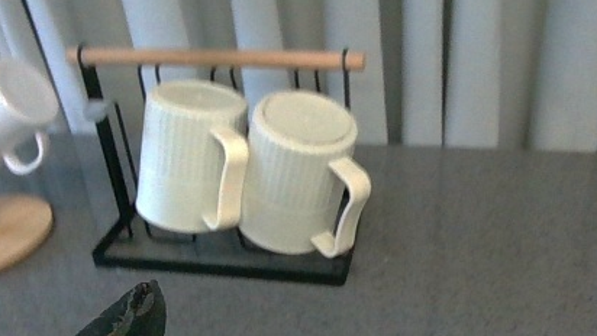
Is the gripper going to be short of the small white cup at 194,148 even after moving 120 mm in the direction it points?
Yep.

What's the lateral misalignment of the small white cup at 194,148 relative to the jaws?
108 mm to the left to line up with the small white cup at 194,148.

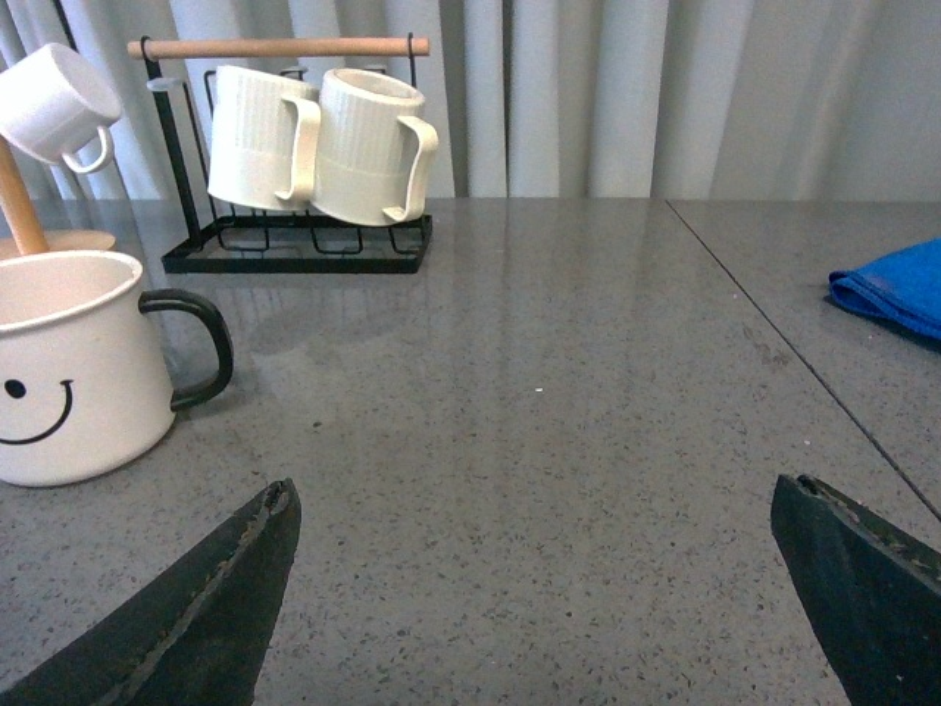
Is the gripper going to be short of the small white cup at 266,118 even after moving 200 mm in the direction it points?
Yep.

What's the lateral misalignment of the blue cloth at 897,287 relative to the jaws?
285 mm to the right to line up with the blue cloth.

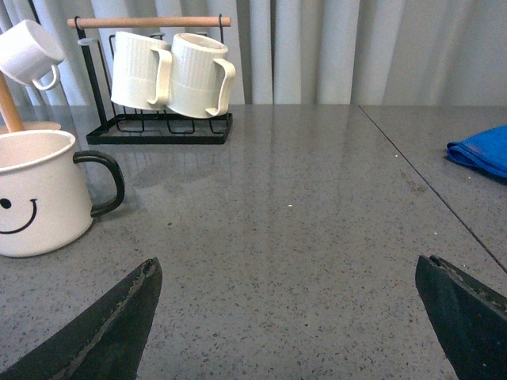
Is the gripper going to be short of the small white cup at 141,66 even after moving 800 mm in the direction it points?
Nope.

What's the lateral misalignment of the small white cup at 141,66 relative to the jaws?
165 mm to the left to line up with the small white cup at 141,66.

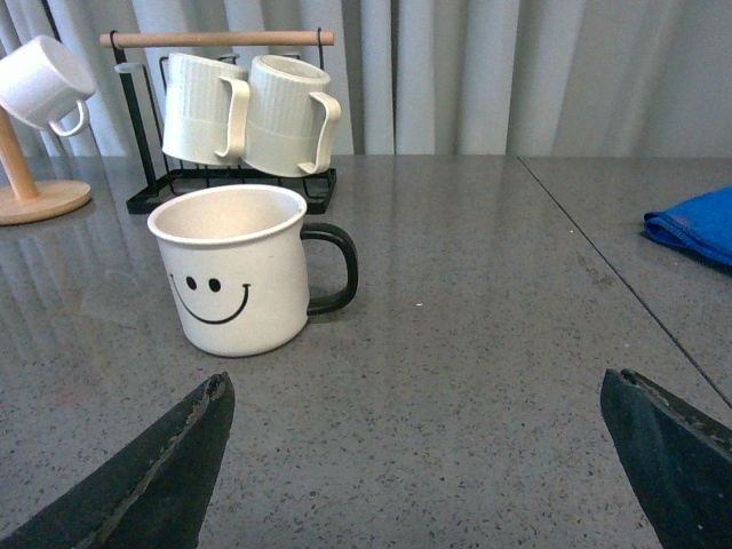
Is the gripper going to be short of the blue cloth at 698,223 even after moving 500 mm in the direction it points?
Nope.

What's the lateral misalignment of the blue cloth relative to the jaws?
286 mm to the right to line up with the blue cloth.

